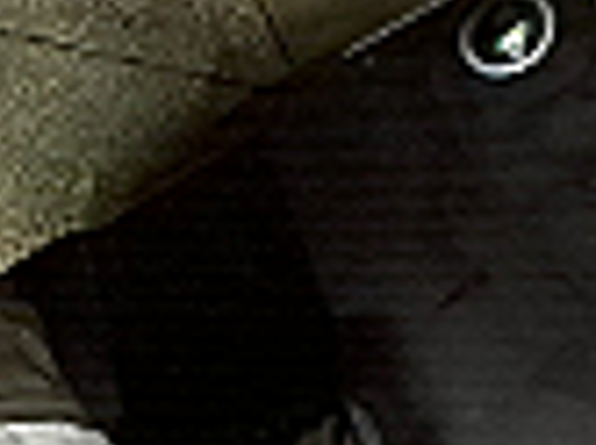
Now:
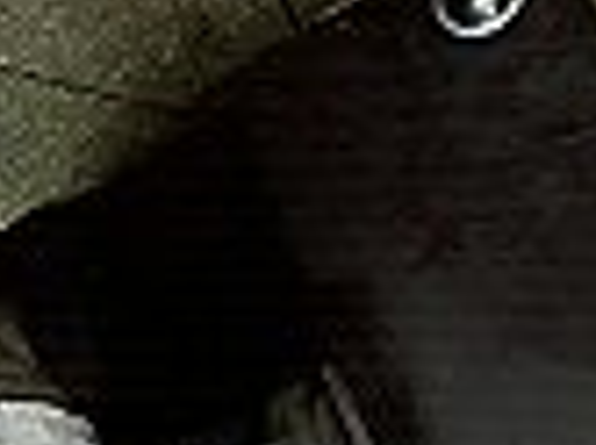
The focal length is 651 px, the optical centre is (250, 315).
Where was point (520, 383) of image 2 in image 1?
[551, 425]
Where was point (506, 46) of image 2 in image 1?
[534, 83]
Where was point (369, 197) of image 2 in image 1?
[395, 233]
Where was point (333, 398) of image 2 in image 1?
[362, 440]
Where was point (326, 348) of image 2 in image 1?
[354, 389]
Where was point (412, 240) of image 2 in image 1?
[439, 277]
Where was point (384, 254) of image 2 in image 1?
[410, 291]
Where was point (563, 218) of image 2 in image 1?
[594, 258]
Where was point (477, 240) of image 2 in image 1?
[506, 278]
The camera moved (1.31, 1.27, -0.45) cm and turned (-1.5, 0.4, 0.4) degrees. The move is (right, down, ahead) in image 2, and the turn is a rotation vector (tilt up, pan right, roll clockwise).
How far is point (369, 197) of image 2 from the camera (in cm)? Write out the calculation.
In image 1: (395, 233)
Lens distortion: small
Without the rotation = (395, 233) rotated by (1.5, -0.4, -0.4) degrees = (390, 215)
Shift in x = 390 − 369 = 21 px
Pixels from centre = 390 − 250 = 140 px
Depth = (focal length × move right − pixels from centre × move ahead) ÷ shift = (651 × 1.31 − 140 × (-0.45)) ÷ 21 = (852.81 − (-63)) ÷ 21 = 915.81 ÷ 21 = 43.6 cm
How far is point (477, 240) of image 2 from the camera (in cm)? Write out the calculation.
In image 1: (506, 278)
Lens distortion: small
Without the rotation = (506, 278) rotated by (1.5, -0.4, -0.4) degrees = (501, 259)
Shift in x = 501 − 477 = 24 px
Pixels from centre = 501 − 250 = 251 px
Depth = (focal length × move right − pixels from centre × move ahead) ÷ shift = (651 × 1.31 − 251 × (-0.45)) ÷ 24 = (852.81 − (-112.95)) ÷ 24 = 965.76 ÷ 24 = 40.2 cm
